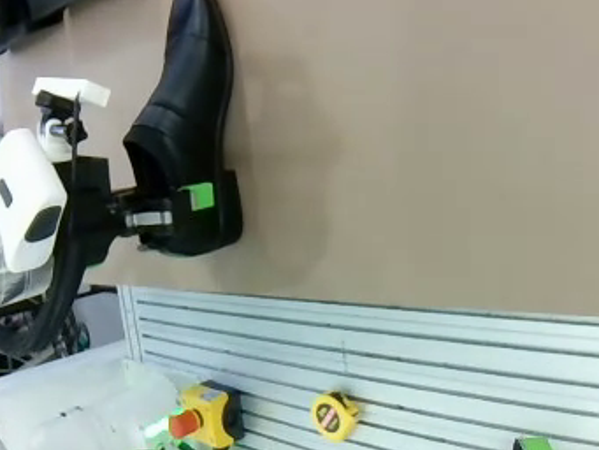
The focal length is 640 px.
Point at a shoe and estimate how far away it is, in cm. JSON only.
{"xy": [176, 139], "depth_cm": 55.2}
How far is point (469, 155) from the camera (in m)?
0.45
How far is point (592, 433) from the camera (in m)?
0.57
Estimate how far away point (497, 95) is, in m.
0.42
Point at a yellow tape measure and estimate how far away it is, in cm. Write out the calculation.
Position in the image: (332, 412)
Edge pixels: (316, 398), (350, 432)
Size in pixels = √((350 - 316)² + (432 - 398)²) = 48 px
Actual size ≈ 6.0 cm
Distance from the camera = focal length × actual size / size in pixels = 640 × 6.0 / 48 = 80.0 cm
